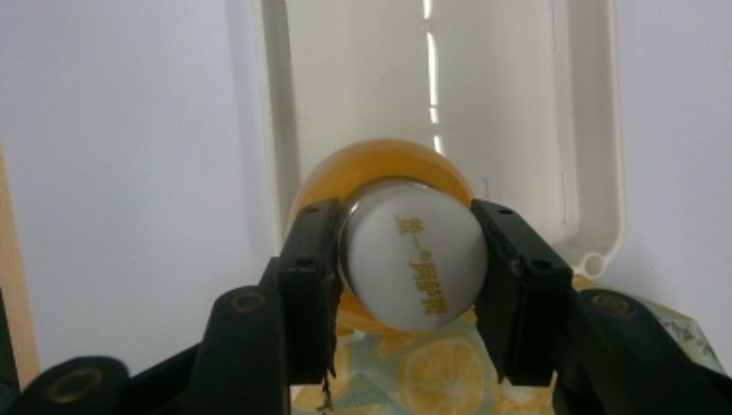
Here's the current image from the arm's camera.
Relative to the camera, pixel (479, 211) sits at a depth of 112 millimetres.
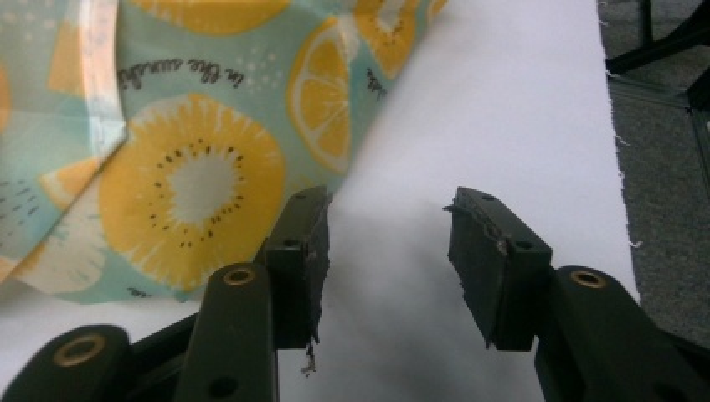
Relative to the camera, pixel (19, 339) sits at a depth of 100 millimetres.
